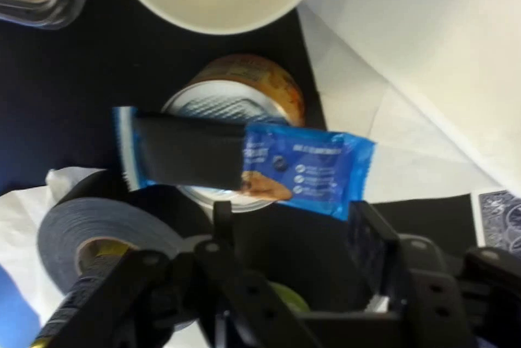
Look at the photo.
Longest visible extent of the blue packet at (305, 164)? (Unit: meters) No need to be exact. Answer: That's around 0.06 m.
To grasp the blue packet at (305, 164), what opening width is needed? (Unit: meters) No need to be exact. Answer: 0.04 m wide.
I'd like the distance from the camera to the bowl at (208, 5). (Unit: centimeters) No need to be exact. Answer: I'd estimate 21 cm.
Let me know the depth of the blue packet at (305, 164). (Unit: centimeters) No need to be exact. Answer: Looks like 18 cm.
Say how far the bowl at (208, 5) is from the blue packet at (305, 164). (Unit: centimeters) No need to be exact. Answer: Estimated: 10 cm.
